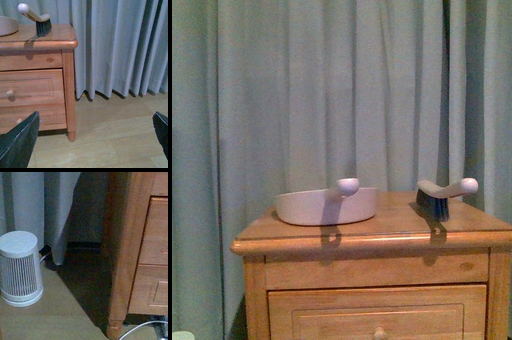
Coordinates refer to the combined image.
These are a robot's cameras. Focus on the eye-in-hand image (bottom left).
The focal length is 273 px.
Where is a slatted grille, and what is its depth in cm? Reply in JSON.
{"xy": [19, 268], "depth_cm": 77.1}
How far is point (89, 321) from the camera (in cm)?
79.6
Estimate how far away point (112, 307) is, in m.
0.641
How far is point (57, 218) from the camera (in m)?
0.891
